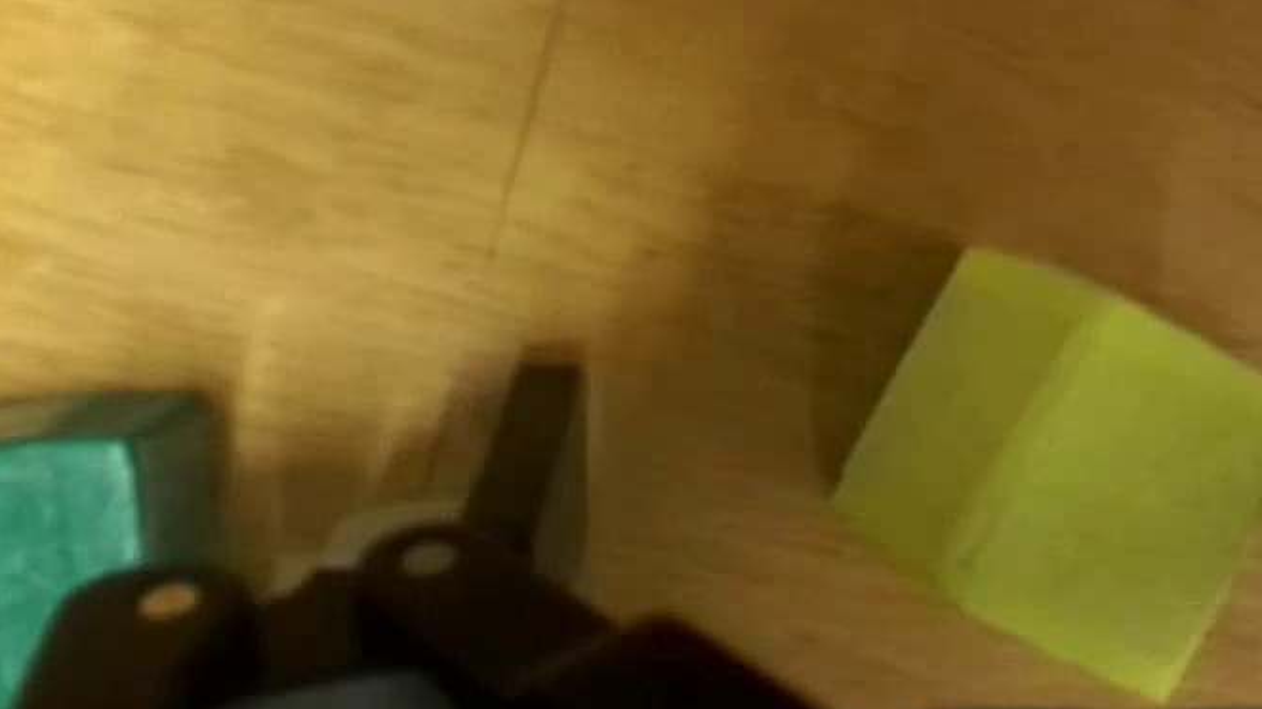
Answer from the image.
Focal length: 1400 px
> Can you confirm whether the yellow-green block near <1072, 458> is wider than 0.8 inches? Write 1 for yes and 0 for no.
1
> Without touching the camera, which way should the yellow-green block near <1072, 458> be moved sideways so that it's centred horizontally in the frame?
Left
